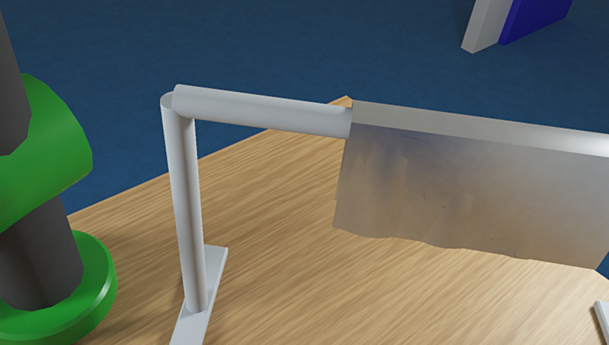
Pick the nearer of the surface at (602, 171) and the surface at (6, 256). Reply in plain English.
Should be the surface at (602, 171).
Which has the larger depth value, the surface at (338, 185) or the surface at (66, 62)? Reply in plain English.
The surface at (66, 62) lies farther out.
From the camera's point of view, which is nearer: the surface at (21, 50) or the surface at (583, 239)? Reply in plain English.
Should be the surface at (583, 239).
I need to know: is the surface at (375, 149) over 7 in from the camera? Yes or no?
yes
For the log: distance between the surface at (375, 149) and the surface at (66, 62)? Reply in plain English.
My estimate is 92.6 in.
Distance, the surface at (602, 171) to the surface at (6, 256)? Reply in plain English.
Around 18.4 in.
